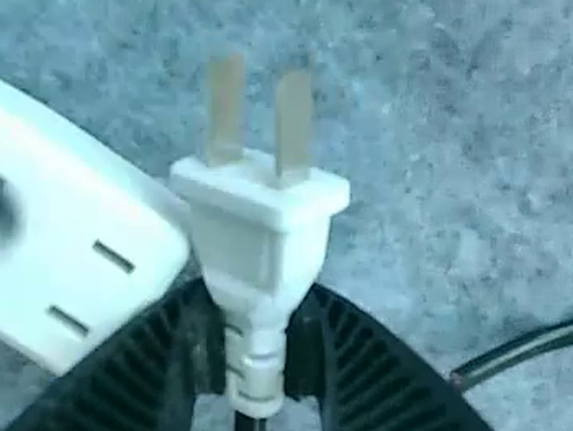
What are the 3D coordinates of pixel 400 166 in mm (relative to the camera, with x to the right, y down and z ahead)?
(23, -10, 150)

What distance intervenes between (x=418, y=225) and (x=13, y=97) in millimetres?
81

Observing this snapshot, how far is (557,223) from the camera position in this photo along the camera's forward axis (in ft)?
0.51

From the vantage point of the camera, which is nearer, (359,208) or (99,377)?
(99,377)

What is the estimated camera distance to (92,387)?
0.10 metres

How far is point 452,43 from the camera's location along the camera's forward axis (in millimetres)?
147

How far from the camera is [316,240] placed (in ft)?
0.38

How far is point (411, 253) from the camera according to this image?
0.502ft

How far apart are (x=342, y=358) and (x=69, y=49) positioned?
0.259 feet

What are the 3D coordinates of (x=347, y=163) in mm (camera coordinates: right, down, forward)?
(12, -11, 149)

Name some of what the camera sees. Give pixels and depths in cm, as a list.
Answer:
- white two-prong plug [254,207]: 10.9 cm
- white outlet socket [41,225]: 12.6 cm

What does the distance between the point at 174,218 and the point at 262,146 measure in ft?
0.09

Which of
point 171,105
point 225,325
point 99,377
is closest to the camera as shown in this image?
point 99,377

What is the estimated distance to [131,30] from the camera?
0.464 ft

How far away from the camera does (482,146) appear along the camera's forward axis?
0.15m

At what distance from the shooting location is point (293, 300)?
0.12 m

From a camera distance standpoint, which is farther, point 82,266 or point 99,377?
point 82,266

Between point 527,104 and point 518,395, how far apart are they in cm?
6.2
